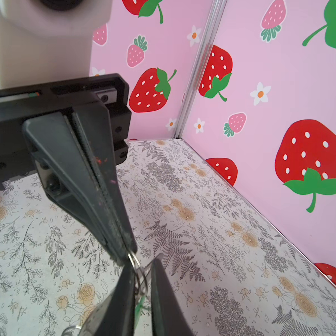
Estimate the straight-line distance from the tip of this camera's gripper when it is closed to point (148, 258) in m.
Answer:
0.332

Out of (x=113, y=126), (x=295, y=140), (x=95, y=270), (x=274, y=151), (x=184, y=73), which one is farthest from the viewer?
(x=184, y=73)

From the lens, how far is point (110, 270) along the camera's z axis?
35.5cm

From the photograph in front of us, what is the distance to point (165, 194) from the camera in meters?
0.572

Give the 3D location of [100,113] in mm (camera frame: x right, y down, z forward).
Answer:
(-40, -30, 106)

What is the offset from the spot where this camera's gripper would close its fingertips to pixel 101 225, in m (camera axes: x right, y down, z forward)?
(-0.018, -0.022, -0.007)

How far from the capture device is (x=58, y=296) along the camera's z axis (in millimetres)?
297

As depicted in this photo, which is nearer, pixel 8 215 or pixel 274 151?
pixel 8 215

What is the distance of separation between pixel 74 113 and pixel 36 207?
0.413 meters

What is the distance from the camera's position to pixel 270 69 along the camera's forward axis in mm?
599

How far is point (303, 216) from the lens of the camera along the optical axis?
0.571 metres

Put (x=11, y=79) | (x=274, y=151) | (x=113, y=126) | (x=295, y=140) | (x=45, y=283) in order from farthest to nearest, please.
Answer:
1. (x=274, y=151)
2. (x=295, y=140)
3. (x=45, y=283)
4. (x=113, y=126)
5. (x=11, y=79)

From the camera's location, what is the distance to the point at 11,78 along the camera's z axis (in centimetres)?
9.3

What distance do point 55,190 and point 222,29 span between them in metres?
0.813

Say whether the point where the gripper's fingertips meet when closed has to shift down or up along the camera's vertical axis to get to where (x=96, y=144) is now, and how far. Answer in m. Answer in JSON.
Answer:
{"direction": "up", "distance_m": 0.060}

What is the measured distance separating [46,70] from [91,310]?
1.119 ft

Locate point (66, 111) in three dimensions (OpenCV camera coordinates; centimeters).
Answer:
(-5.7, -3.0, 10.0)

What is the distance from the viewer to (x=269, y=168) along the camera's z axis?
0.631m

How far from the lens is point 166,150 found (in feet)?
2.534

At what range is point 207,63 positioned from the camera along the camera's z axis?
778 mm

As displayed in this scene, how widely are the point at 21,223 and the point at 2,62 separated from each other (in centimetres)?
39.4

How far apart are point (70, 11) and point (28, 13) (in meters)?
0.015

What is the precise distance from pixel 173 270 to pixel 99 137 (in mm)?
369

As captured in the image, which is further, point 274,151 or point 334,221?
point 274,151

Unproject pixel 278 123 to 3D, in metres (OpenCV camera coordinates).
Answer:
(0.320, -0.122, 0.600)

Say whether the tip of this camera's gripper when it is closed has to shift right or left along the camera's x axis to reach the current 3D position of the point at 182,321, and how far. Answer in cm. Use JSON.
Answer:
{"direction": "right", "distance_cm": 1.8}

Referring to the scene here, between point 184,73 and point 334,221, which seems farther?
point 184,73
